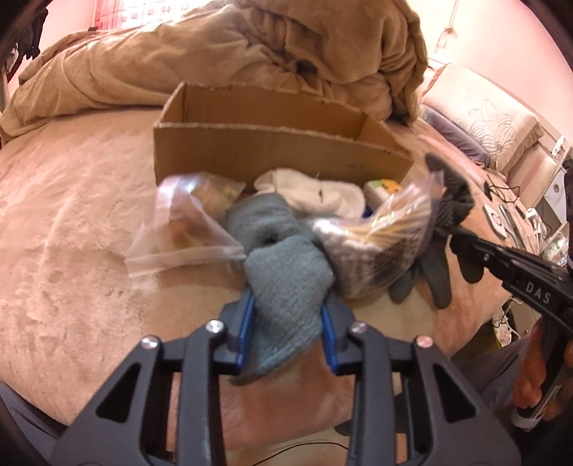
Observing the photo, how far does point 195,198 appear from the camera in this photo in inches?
4.51

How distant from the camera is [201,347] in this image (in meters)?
0.066

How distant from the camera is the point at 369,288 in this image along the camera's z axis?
0.454 ft

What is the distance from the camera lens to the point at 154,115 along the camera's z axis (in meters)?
0.281

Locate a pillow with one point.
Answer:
(484, 118)

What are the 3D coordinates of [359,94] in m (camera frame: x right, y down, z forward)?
(0.175, -0.325, 0.425)

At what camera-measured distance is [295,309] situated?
0.097 m

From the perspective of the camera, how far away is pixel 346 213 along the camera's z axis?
6.80 inches

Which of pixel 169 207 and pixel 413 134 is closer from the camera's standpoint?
pixel 169 207

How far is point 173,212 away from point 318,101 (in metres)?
0.235

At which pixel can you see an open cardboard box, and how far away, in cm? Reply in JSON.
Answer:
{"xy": [272, 143], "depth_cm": 15.8}

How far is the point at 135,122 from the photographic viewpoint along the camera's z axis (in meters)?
0.256

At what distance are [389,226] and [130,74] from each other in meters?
0.462

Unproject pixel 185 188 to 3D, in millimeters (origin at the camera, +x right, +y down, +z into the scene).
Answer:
(-58, -26, 118)

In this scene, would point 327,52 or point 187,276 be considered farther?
point 327,52

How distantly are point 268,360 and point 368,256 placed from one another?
79 millimetres

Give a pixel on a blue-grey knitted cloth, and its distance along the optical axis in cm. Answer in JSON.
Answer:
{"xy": [287, 272], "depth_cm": 10.6}

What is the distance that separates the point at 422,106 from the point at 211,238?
1332 millimetres

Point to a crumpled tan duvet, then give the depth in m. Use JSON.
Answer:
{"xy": [222, 61], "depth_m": 0.281}

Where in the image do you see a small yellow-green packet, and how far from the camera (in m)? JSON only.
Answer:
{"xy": [383, 188], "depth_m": 0.192}

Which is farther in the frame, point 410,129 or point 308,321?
point 410,129

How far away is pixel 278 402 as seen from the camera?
0.105 metres
